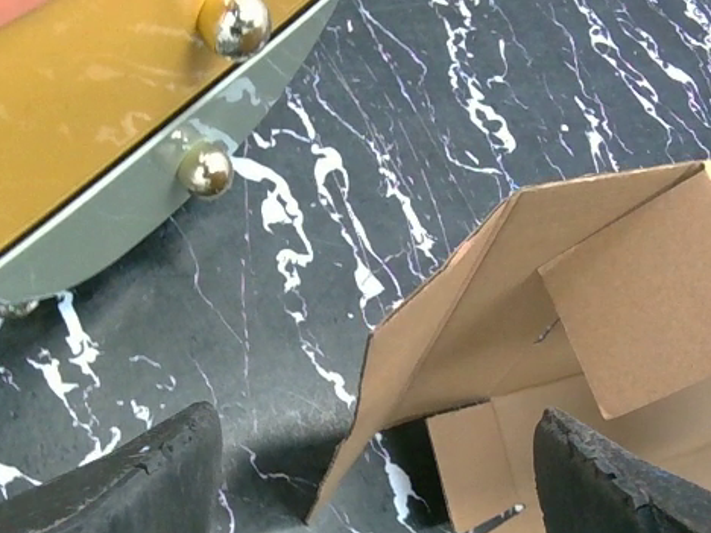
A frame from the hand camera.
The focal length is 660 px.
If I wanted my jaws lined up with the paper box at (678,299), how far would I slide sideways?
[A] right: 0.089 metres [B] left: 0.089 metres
A
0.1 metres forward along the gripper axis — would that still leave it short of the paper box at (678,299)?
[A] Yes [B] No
B
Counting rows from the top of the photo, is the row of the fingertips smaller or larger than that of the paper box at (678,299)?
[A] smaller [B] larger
B
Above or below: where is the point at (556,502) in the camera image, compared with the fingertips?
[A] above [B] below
B
